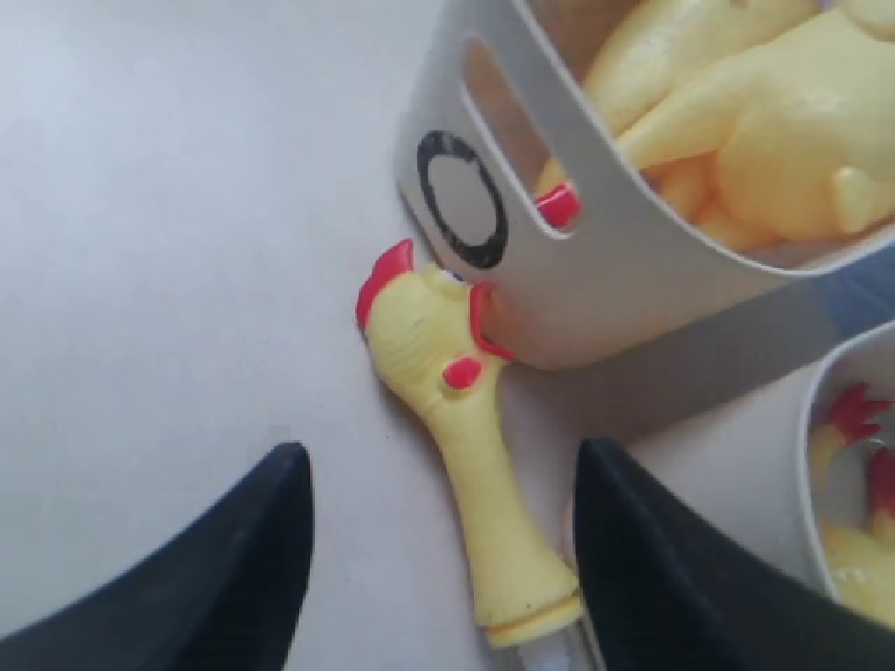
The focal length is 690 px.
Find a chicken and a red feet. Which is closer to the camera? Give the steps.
Chicken: at (417, 318), depth ≈ 27.5 cm
Red feet: at (853, 413), depth ≈ 36.7 cm
Compare the depths: 27.5 < 36.7
Closer to the camera: chicken
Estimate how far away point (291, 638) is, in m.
0.106
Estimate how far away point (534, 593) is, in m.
0.247
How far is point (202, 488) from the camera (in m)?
0.255
